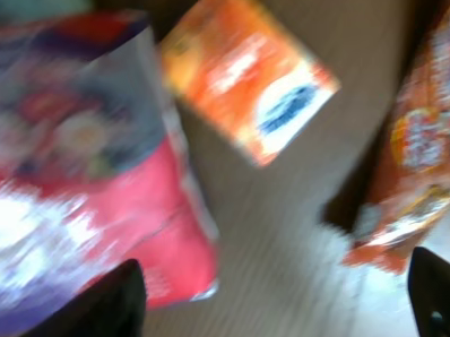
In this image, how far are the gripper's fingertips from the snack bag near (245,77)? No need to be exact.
4 in

